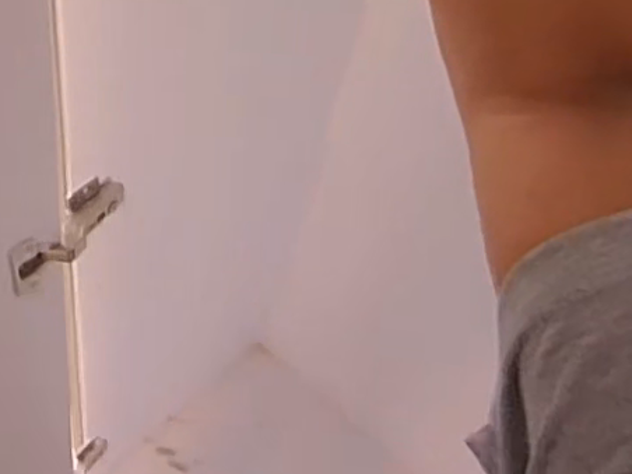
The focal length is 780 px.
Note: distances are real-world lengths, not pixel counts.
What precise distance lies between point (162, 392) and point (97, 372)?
166 millimetres

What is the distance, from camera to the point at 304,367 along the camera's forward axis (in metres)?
1.857

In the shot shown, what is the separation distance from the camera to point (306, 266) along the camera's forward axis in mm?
1869

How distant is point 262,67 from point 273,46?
0.172 ft

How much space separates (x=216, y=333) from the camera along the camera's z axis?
187.8cm

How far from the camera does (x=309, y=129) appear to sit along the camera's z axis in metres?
1.824

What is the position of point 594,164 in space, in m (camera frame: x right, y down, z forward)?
(0.085, -0.022, 0.261)

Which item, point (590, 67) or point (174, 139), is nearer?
point (590, 67)

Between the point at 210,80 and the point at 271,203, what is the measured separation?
12.66 inches

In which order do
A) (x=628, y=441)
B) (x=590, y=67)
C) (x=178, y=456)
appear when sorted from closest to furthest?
(x=628, y=441)
(x=590, y=67)
(x=178, y=456)

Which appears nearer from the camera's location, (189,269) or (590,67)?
(590,67)

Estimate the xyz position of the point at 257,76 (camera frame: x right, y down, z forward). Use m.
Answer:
(-0.138, -0.366, 1.813)

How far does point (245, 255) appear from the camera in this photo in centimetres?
189.3

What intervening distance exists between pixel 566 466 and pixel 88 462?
0.908 m

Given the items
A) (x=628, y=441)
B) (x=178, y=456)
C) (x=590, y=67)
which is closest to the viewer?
(x=628, y=441)

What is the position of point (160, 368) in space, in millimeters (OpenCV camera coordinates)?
(-378, 318, 1844)

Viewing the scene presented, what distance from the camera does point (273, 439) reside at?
1836mm

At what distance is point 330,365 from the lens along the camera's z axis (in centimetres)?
184.2

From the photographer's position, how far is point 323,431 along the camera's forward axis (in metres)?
1.824

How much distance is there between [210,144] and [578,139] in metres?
1.648

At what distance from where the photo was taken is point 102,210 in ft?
1.950

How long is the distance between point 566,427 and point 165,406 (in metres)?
1.685

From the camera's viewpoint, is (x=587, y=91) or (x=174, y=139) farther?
(x=174, y=139)
